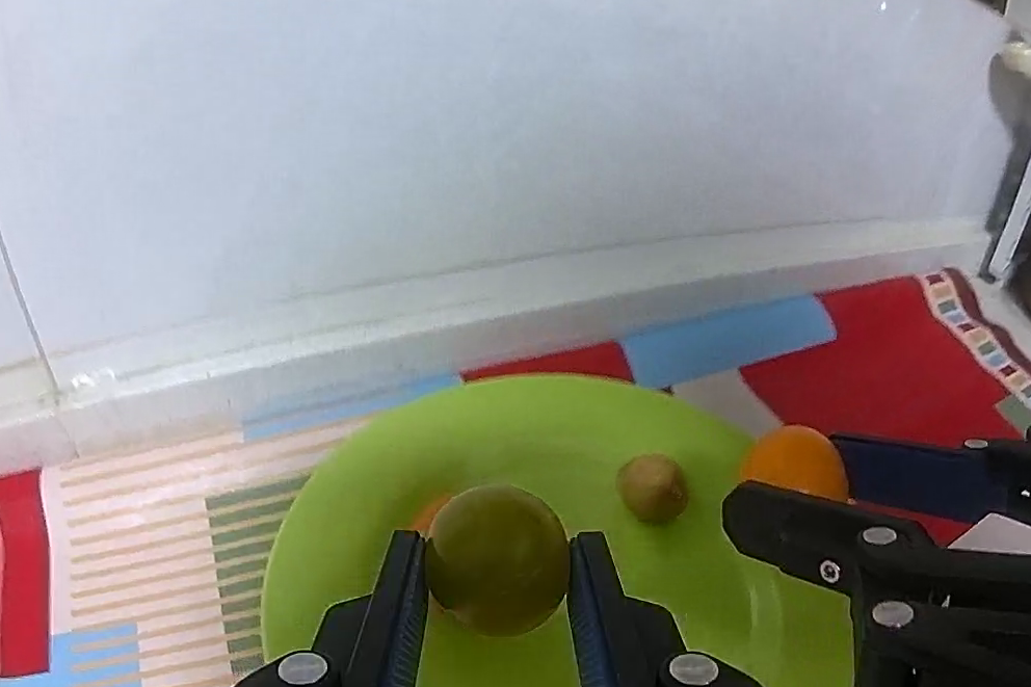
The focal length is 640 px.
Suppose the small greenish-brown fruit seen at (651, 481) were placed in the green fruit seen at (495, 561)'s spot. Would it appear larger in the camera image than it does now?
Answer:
Yes.
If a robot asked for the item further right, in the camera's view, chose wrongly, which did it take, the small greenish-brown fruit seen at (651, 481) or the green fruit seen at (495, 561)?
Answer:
The green fruit.
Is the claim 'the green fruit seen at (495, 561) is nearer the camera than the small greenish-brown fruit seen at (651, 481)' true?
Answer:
Yes.
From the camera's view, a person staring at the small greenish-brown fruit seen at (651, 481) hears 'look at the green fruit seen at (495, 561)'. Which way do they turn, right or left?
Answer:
Left.
